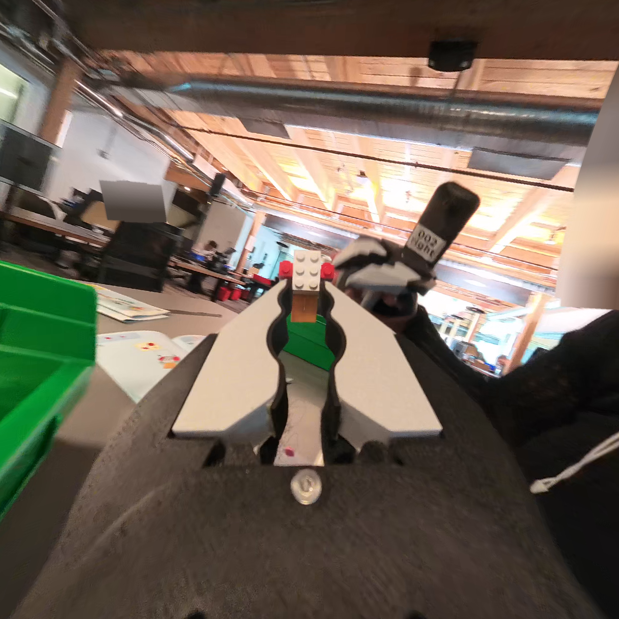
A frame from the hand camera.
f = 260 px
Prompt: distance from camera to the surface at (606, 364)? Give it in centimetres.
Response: Around 27.1 centimetres

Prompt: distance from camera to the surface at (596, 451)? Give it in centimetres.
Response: Around 19.7 centimetres

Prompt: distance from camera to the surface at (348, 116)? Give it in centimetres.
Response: Around 247.8 centimetres

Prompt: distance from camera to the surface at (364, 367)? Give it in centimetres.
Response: Around 8.1 centimetres

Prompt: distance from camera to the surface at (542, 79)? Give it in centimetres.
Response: Around 232.1 centimetres

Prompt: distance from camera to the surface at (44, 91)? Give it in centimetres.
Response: Around 419.0 centimetres

